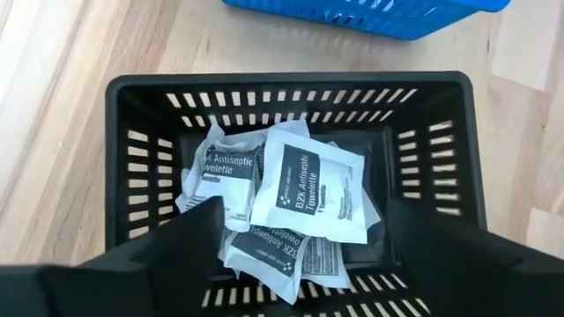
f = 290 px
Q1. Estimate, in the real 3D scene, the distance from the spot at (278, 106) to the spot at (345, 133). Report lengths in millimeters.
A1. 53 mm or so.

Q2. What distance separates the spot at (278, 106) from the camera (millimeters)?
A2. I'd say 139 mm.

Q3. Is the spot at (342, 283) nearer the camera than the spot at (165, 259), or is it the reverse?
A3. That would be the spot at (165, 259).

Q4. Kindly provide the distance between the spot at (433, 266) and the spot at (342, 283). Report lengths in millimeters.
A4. The distance is about 67 mm.

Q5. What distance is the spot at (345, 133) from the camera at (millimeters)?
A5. It's about 172 mm away.

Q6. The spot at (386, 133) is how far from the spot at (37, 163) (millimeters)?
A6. I get 199 mm.

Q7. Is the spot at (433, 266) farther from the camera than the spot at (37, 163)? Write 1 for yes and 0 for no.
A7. 0

